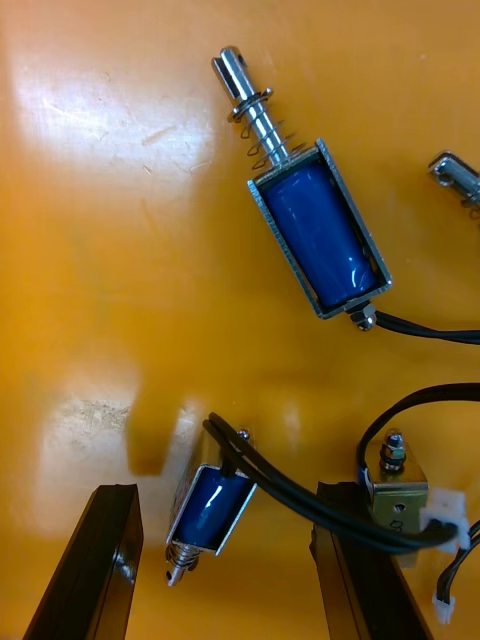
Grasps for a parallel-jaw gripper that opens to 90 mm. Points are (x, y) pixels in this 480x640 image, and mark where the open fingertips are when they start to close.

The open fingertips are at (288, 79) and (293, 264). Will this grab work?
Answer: No

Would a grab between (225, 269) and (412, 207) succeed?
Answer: Yes

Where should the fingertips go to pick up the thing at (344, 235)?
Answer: [[215, 242], [385, 150]]

